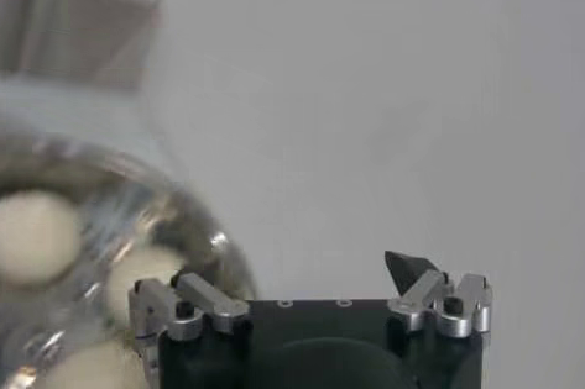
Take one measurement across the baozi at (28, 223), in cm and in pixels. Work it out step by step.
Real span ≈ 7.7 cm
Edge pixels: (28, 190), (28, 284)
Span in pixels = 284 − 190 = 94 px
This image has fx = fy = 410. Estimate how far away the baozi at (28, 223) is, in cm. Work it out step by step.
Distance = focal length × real span ÷ span in pixels = 410 × 7.7 ÷ 94 = 33.6 cm
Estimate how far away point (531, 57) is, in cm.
37.7
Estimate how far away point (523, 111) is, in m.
0.38
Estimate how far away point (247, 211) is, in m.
0.63
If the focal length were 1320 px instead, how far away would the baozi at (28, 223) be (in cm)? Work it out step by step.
Distance = focal length × real span ÷ span in pixels = 1320 × 7.7 ÷ 94 = 108.1 cm
